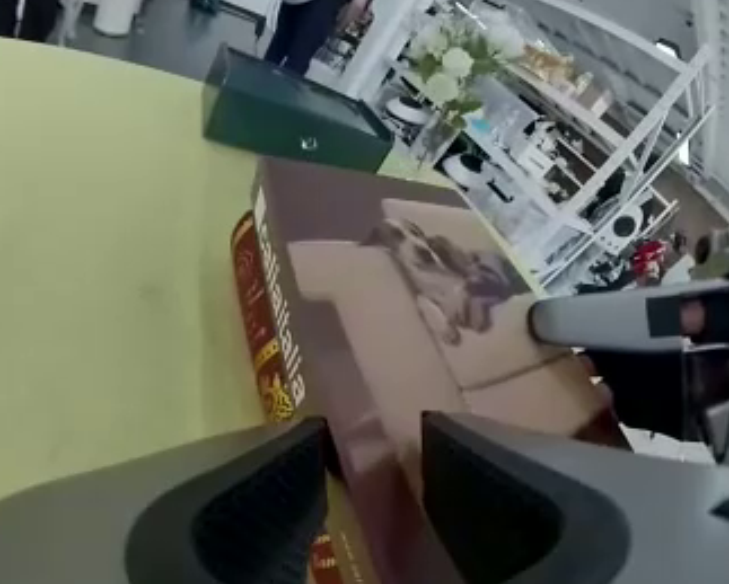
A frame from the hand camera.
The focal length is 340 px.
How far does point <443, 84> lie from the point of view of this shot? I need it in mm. About 369 millimeters
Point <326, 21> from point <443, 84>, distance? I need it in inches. About 71.5 inches
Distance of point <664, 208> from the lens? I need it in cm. About 453.5 centimeters
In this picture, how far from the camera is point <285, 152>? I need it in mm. About 393 millimeters
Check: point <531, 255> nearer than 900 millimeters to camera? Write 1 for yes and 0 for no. 0
